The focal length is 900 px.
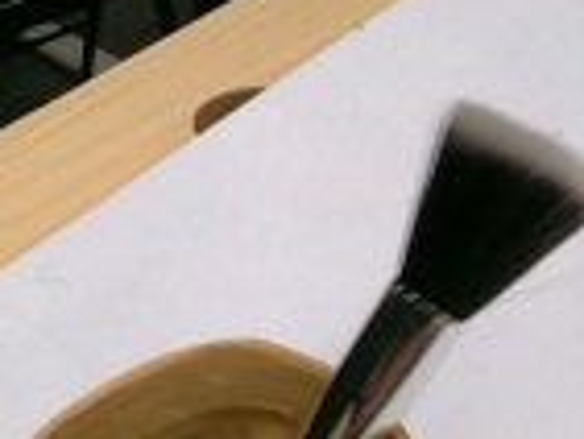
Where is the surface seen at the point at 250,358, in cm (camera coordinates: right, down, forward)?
(-0.8, 2.7, 17.4)

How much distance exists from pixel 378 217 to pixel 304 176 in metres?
0.04

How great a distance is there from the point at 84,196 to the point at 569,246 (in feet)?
0.62

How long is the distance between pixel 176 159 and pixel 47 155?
79mm

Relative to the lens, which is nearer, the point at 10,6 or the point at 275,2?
the point at 275,2

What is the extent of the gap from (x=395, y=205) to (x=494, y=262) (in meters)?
0.18

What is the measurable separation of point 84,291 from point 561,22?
24.6 cm

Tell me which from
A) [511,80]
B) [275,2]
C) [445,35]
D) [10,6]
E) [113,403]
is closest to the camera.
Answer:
[113,403]

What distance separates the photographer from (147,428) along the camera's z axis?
176 millimetres

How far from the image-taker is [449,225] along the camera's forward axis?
0.474 feet

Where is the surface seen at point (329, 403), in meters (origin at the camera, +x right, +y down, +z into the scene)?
(0.006, 0.032, 0.154)

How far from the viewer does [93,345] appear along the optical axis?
277 millimetres

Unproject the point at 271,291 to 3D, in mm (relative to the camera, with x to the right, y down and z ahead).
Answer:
(-7, 24, 292)

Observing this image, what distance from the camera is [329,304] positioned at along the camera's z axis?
28.7 centimetres

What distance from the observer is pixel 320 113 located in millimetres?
367

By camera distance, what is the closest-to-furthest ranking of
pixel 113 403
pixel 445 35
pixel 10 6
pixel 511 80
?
pixel 113 403 → pixel 511 80 → pixel 445 35 → pixel 10 6

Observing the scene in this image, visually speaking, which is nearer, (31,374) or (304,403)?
(304,403)

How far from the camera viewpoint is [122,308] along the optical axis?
0.29 m

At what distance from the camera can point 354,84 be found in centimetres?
38.2

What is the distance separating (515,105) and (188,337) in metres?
0.17

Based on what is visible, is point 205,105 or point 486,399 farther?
point 205,105

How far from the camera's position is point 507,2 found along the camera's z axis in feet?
1.41

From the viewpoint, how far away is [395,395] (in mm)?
151
